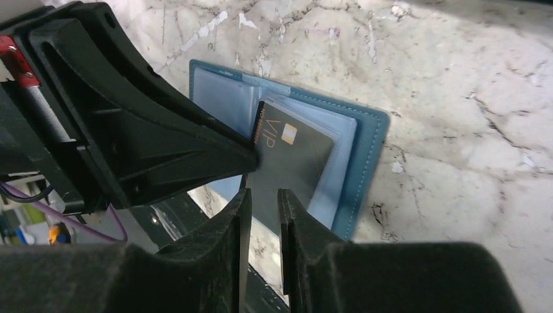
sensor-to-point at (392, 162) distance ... 14.4cm
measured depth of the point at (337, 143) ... 15.7cm
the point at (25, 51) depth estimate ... 10.8cm
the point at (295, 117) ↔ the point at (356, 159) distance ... 4.4cm
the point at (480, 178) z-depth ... 12.1cm
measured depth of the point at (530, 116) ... 10.6cm
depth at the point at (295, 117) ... 17.1cm
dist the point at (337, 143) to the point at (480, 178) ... 6.8cm
